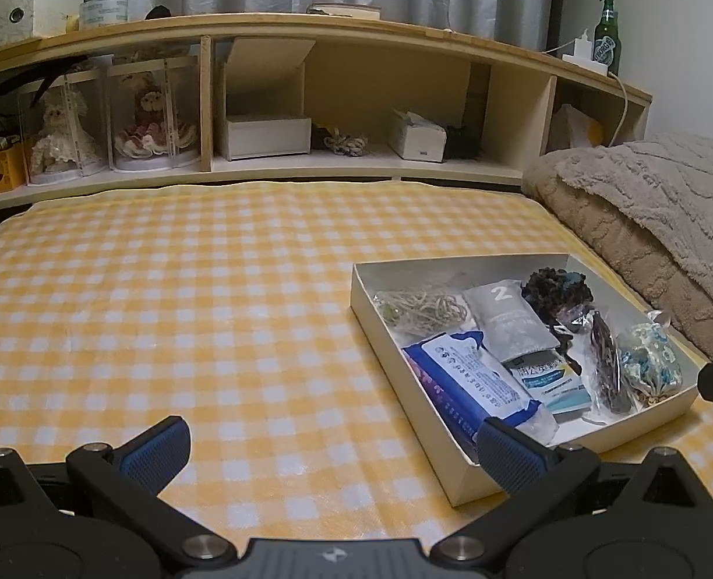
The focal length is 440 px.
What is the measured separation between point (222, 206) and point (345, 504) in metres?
0.523

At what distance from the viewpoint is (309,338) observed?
0.437 meters

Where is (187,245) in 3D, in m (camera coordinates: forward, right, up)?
(0.556, -0.227, 0.062)

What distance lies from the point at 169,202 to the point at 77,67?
38.0 cm

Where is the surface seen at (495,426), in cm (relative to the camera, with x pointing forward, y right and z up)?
(12.9, 4.5, -4.3)

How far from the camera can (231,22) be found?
0.611 m

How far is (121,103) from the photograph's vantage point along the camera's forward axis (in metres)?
0.741

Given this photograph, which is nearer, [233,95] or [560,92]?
[233,95]

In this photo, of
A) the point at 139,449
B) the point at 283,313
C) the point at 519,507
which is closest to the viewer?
the point at 519,507

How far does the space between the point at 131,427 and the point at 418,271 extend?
34.8cm

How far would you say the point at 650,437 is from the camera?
336 mm

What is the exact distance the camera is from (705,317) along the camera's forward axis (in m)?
0.491

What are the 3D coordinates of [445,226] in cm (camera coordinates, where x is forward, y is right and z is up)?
(69.3, 14.4, 10.3)

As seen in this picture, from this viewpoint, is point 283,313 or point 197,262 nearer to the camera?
point 283,313

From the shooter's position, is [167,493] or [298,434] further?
[298,434]

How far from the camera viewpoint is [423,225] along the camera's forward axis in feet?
2.248

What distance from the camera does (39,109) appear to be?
0.649m

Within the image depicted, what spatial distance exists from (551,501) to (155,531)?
2.85 inches

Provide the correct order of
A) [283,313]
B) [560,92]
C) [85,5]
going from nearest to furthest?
1. [283,313]
2. [85,5]
3. [560,92]

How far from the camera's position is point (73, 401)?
31.3cm

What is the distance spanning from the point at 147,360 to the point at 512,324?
14.53 inches

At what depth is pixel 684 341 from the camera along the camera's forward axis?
0.514 meters

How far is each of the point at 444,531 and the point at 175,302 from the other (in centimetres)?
35.7
